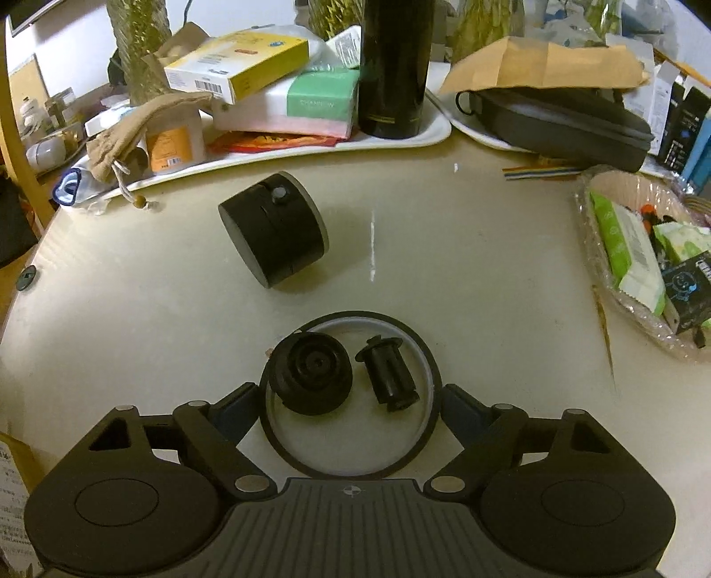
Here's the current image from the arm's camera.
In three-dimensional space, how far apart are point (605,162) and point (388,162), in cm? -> 23.1
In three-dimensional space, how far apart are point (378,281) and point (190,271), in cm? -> 12.8
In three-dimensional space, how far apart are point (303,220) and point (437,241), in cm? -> 10.2
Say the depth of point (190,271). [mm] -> 210
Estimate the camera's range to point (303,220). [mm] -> 164
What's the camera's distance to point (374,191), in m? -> 0.252
